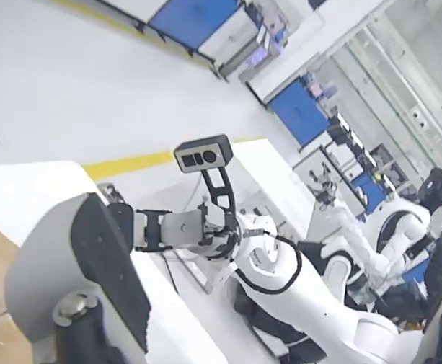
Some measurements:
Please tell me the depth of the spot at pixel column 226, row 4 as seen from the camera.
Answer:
about 4.44 m
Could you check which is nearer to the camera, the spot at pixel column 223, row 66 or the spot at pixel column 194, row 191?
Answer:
the spot at pixel column 194, row 191
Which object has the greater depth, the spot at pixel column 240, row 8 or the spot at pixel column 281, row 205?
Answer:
the spot at pixel column 240, row 8
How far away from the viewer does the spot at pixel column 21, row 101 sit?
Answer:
about 1.79 m
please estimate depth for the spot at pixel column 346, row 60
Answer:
about 6.57 m
